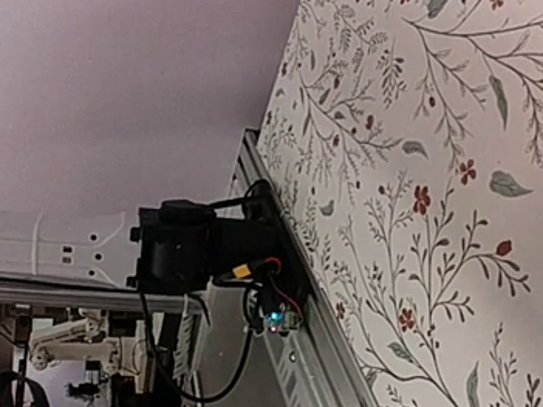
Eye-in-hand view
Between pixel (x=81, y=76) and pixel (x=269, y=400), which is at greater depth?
Pixel (x=81, y=76).
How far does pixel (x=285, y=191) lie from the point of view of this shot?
55.6cm.
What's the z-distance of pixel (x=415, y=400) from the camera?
30.3cm.
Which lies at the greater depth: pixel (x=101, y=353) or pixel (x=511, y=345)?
Pixel (x=101, y=353).
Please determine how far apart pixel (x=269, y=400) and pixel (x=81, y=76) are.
45.0cm.
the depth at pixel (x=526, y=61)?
24.8cm.
